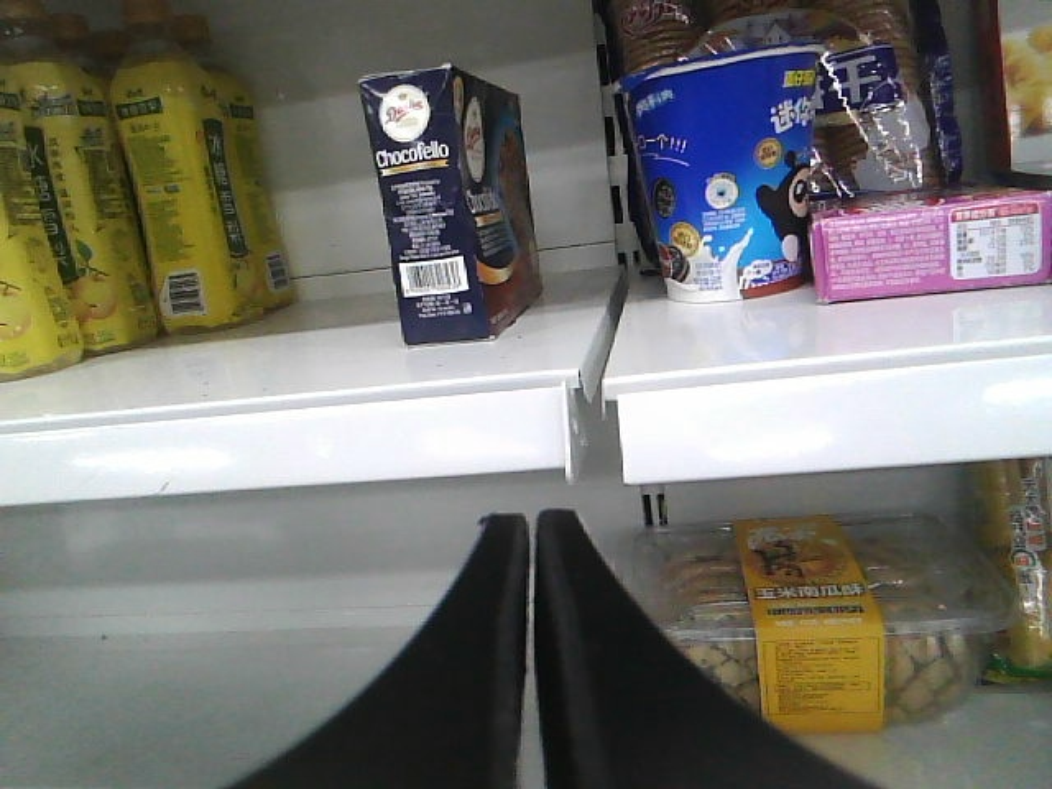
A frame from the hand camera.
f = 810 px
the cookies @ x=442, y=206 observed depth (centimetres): 35.1
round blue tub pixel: x=724, y=175
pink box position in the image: x=929, y=244
